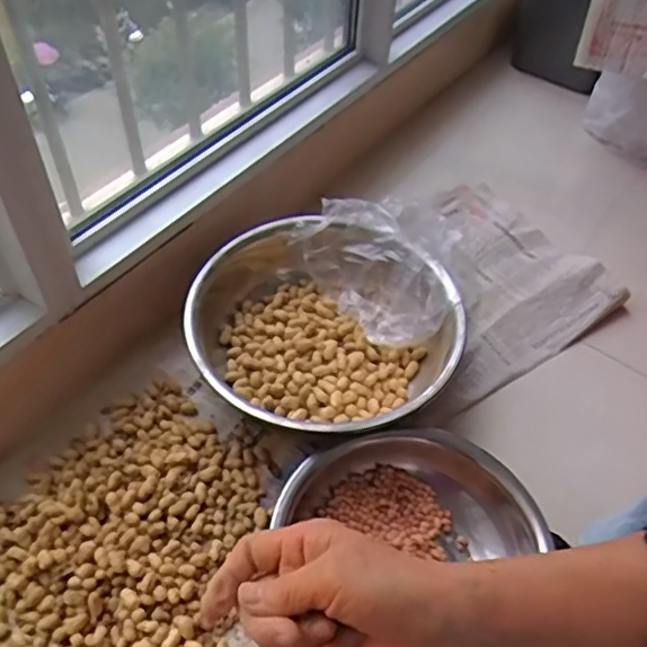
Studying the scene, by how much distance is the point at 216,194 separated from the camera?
0.973 m

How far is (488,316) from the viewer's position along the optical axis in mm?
1077

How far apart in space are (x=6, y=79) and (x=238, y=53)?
50.2cm

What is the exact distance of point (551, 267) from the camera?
113.8 cm

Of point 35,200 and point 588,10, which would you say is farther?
point 588,10

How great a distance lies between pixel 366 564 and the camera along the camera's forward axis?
0.322m

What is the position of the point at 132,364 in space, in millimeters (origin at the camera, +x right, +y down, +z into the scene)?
(-280, 60, 966)

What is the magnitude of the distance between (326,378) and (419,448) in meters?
0.178

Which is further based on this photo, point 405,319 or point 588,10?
point 588,10

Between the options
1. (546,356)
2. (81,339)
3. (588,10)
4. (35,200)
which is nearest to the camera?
(35,200)

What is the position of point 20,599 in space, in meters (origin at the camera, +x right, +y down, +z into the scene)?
(-0.346, 0.315, 0.753)

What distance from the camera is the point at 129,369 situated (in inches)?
37.91

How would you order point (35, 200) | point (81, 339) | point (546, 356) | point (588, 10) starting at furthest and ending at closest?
point (588, 10)
point (546, 356)
point (81, 339)
point (35, 200)

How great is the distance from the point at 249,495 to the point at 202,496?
2.40 inches

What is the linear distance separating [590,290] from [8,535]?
0.930m

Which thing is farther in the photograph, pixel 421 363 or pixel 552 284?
pixel 552 284

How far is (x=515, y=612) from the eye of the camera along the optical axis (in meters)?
0.312

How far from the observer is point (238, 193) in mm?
995

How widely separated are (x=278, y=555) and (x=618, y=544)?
17.2cm

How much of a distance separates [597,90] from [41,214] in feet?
3.674

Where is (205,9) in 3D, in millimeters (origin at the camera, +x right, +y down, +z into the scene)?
(-176, -468, 984)

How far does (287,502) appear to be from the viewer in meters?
0.759

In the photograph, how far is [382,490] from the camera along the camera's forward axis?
2.813 ft
